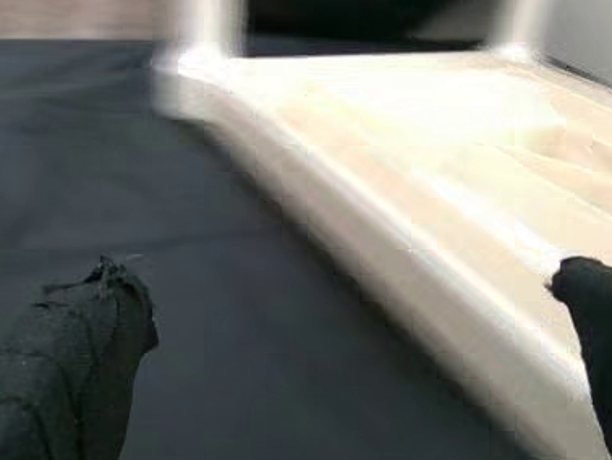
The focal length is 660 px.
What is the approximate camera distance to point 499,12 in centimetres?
64.7

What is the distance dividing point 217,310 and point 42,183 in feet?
0.480

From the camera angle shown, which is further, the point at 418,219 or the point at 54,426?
the point at 418,219

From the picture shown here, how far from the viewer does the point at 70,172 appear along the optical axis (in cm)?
38.4

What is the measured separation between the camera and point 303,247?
34.7 centimetres

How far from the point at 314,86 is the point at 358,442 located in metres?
0.308

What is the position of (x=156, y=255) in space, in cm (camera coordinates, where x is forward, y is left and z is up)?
(32.3, 7.4, -1.3)

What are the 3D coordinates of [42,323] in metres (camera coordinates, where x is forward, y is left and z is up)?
(0.077, 0.031, -0.011)

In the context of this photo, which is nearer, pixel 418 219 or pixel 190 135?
pixel 418 219

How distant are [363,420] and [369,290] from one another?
86 mm

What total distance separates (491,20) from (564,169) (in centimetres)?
34.0

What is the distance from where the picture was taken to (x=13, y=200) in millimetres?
349

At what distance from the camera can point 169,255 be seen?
0.325m

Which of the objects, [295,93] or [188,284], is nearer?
[188,284]

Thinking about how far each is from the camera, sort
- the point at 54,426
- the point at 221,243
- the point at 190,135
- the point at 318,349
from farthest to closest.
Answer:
the point at 190,135 > the point at 221,243 > the point at 318,349 > the point at 54,426

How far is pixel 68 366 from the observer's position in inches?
2.86

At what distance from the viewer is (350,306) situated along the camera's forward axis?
1.006ft

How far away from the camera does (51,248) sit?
0.316 meters

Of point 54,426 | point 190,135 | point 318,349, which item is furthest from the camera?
point 190,135

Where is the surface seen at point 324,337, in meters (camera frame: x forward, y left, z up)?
(0.286, -0.008, -0.047)

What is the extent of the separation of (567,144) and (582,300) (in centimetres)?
41.9

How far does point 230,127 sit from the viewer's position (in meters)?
0.457

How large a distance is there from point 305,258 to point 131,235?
0.089 meters
